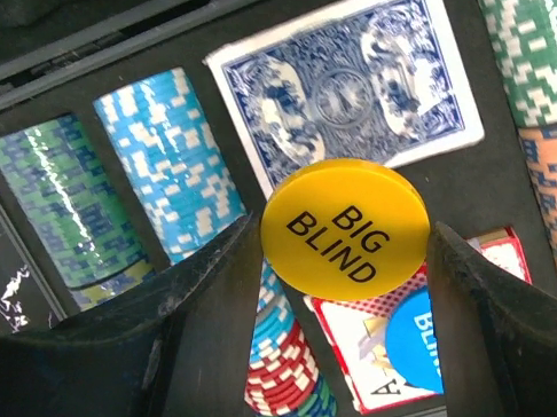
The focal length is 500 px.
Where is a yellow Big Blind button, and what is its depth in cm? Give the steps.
Pixel: (344, 218)
Edge pixels: (261, 229), (429, 229)
Apparent size = 429 - 261 = 168 px
Real size ≈ 4.7 cm
Depth = focal length * real size / apparent size = 500 * 4.7 / 168 = 14.0 cm
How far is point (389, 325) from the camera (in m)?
0.194
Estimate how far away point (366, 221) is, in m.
0.139
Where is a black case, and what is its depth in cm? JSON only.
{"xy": [44, 37], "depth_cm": 19.3}
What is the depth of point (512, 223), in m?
0.204
